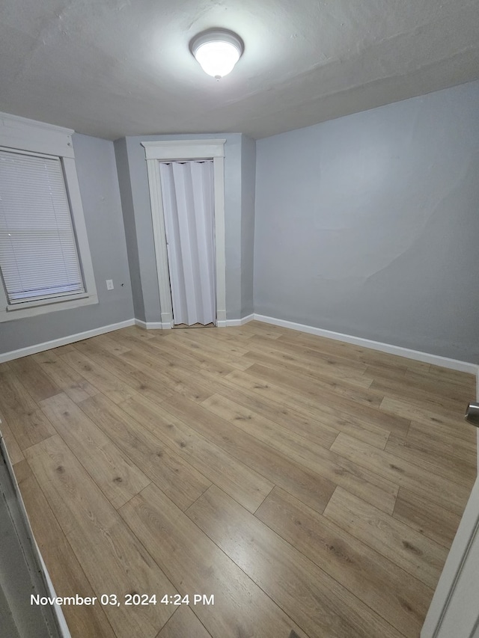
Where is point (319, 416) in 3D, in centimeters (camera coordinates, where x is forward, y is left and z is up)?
(172, -56, -68)

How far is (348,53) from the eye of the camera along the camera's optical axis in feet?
4.90

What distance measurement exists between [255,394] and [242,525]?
93cm

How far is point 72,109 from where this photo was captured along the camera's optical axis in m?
2.09

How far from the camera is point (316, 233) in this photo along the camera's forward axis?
9.07ft

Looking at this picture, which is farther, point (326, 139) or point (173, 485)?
point (326, 139)

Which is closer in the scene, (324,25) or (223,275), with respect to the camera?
(324,25)

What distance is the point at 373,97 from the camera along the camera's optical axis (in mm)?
2004

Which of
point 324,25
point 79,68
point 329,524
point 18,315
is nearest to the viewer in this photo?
point 329,524

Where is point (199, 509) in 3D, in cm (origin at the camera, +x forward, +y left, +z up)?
(115, 19, -89)

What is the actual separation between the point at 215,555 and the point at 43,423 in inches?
56.5

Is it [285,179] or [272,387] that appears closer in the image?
[272,387]

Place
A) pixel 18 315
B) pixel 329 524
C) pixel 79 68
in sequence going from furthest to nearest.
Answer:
1. pixel 18 315
2. pixel 79 68
3. pixel 329 524

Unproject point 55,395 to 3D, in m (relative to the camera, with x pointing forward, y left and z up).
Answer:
(1.96, 1.46, -0.61)

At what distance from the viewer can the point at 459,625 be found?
1.65 ft

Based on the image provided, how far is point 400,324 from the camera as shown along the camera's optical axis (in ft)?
8.07

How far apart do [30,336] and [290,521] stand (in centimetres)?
293

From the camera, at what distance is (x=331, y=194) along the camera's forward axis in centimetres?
257

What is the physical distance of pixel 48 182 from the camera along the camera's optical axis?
250 centimetres

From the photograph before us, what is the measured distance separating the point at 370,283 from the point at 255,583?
249cm

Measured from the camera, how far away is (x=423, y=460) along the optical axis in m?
1.39

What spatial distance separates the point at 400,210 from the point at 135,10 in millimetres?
2294

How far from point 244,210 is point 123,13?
1903 millimetres
